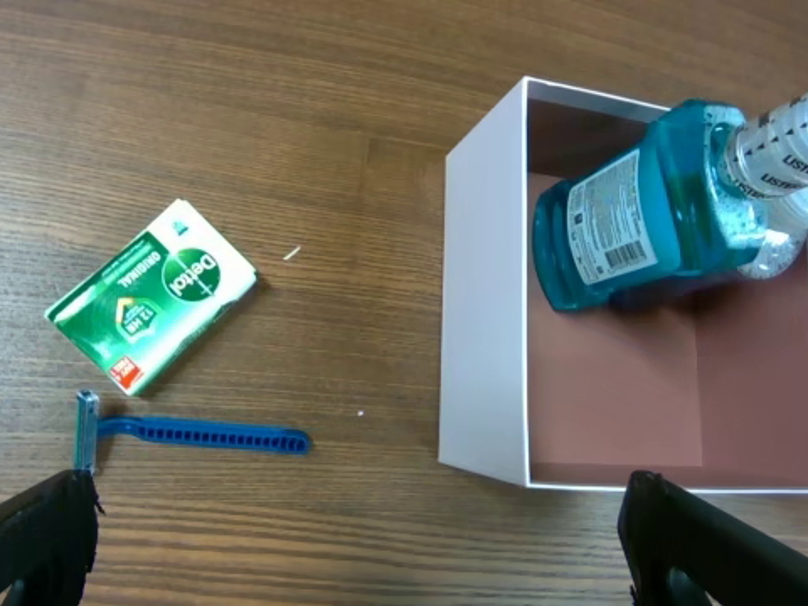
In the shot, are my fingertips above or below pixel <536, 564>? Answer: above
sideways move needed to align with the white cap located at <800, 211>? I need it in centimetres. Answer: right 20.4
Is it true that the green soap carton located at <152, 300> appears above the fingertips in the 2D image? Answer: yes
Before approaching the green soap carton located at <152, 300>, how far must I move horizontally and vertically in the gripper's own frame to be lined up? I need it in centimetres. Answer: left 10.0 and down 4.2
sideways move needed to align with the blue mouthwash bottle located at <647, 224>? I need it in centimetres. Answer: right 13.5
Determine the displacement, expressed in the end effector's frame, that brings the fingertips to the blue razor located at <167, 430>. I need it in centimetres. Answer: left 9.7, down 10.6 and forward 14.9
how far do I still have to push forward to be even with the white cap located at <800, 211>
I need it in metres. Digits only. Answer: 0.173
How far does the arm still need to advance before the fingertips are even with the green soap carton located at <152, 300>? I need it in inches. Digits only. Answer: 6.5
